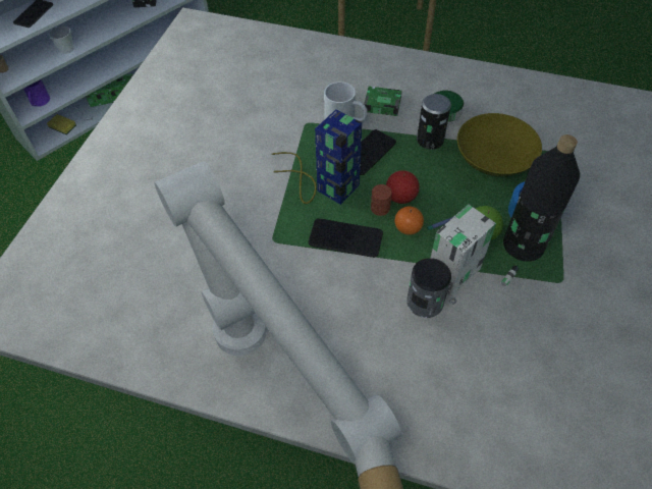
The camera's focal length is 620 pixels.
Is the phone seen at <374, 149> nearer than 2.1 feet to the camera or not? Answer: No
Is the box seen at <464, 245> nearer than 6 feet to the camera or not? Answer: Yes
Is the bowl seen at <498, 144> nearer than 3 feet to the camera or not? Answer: No
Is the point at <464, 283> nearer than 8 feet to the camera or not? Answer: Yes
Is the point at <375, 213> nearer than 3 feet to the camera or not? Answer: No
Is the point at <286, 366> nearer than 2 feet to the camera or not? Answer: No
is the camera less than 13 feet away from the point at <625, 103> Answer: Yes
